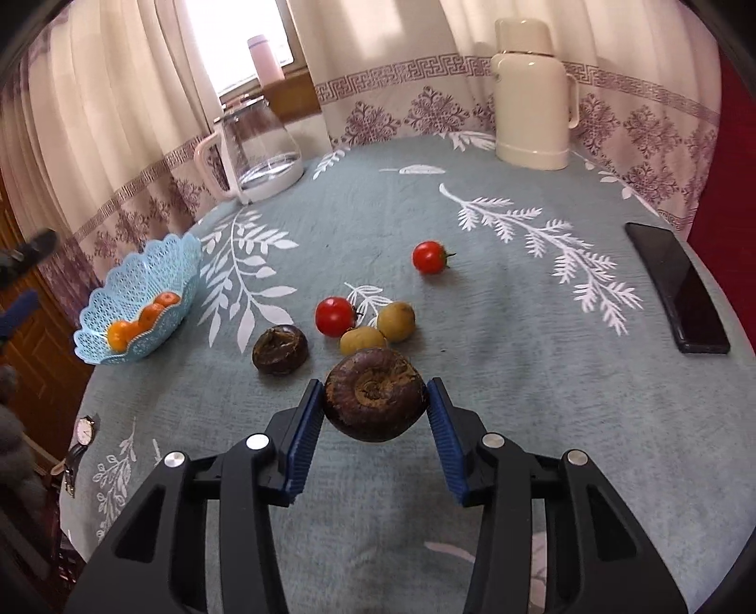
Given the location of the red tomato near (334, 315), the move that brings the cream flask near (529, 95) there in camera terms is 24 cm to the left, 30 cm down and 7 cm back.
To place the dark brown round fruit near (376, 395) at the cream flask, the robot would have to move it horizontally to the right in the image.
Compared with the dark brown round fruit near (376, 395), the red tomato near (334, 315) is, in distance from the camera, farther.
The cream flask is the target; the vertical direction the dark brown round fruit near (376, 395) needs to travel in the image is up.
